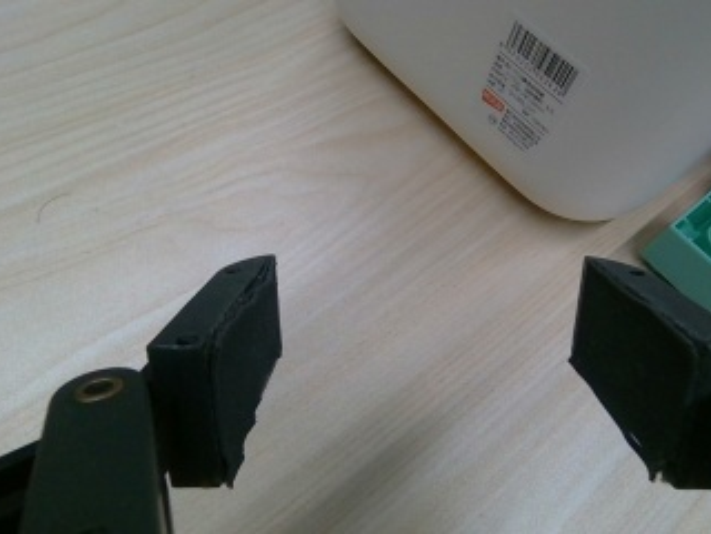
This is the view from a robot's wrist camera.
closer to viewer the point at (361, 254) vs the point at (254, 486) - The point at (254, 486)
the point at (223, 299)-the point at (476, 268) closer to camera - The point at (223, 299)
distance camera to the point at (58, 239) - 163 mm
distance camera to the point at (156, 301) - 155 mm
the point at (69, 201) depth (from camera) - 170 mm
